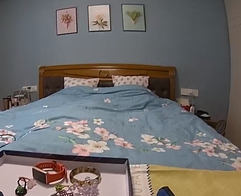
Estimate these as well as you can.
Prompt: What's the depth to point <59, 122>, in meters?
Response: About 0.877 m.

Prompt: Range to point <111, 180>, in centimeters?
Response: About 33.7 cm.

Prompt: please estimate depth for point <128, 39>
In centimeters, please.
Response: 237.2 cm from the camera.

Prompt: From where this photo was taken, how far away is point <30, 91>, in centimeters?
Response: Approximately 249.4 cm.

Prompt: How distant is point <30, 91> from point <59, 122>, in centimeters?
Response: Just about 191.1 cm.

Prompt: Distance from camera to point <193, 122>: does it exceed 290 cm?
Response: No

